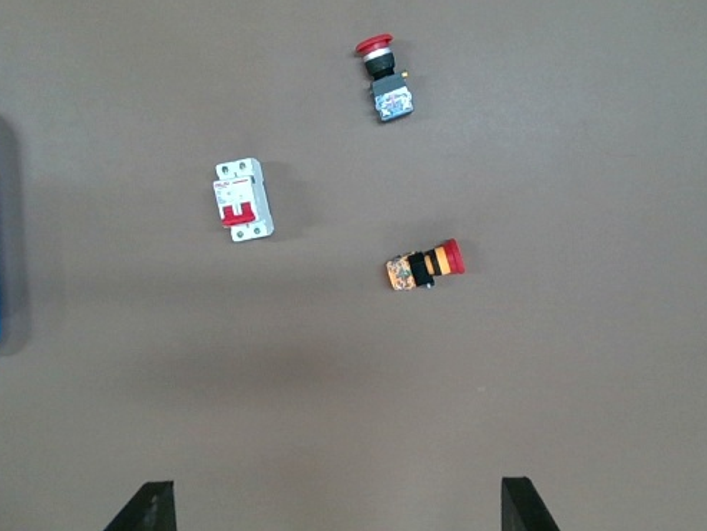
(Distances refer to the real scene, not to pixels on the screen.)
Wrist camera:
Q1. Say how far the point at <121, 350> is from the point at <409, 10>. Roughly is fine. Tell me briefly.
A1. It's about 48 cm.

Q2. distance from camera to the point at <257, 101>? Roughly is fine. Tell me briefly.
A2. 58 cm, roughly.

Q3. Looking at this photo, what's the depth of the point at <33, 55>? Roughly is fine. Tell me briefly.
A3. Around 58 cm.

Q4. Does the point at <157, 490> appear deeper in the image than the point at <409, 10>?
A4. No.

